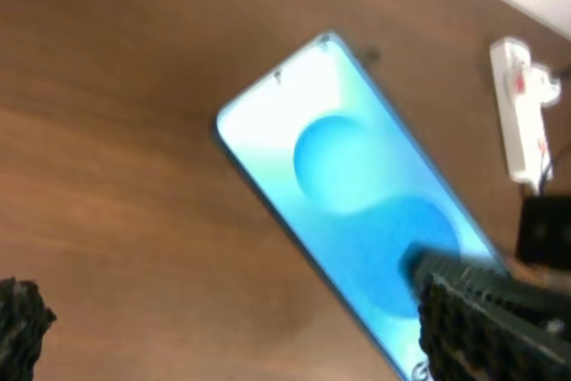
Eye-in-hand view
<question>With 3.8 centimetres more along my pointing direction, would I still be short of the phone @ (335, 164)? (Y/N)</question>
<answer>Y.</answer>
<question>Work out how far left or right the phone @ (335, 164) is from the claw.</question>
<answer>For the phone @ (335, 164): 44 millimetres to the right.</answer>
